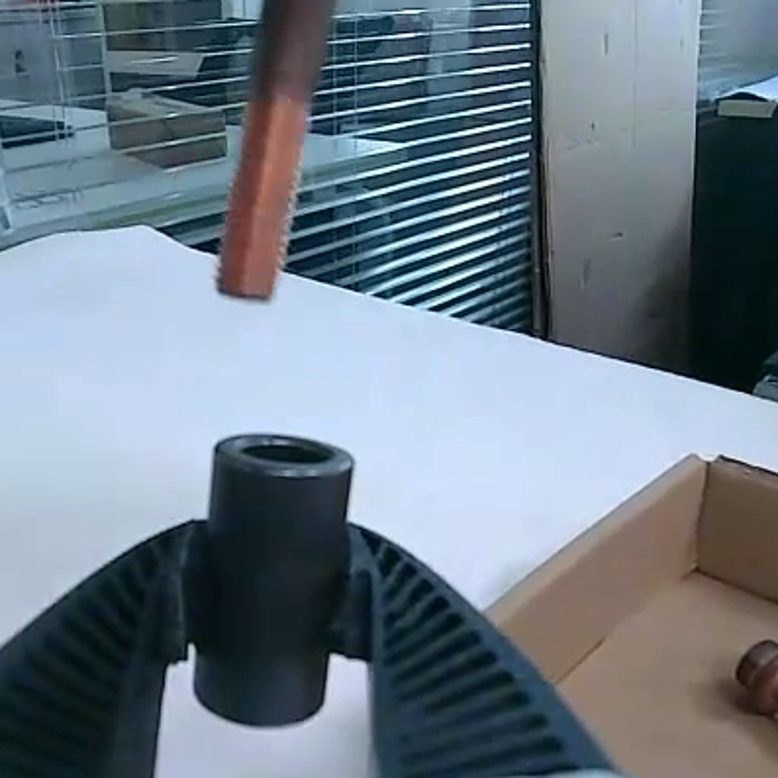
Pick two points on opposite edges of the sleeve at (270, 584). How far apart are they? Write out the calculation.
True size ≈ 4.1 cm
Opposite edges: (261, 436), (280, 725)
Size in the image = √((280 − 261)² + (725 − 436)²) = 290 px
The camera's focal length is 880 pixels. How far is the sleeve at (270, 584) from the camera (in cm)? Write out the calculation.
Distance = focal length × true size / size in the image = 880 × 4.1 / 290 = 12.4 cm
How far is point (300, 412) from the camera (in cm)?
40.8
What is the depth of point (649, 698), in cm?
24.6
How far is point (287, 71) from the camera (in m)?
0.115
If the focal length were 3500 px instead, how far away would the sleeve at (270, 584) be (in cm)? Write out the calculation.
Distance = focal length × true size / size in the image = 3500 × 4.1 / 290 = 49.5 cm
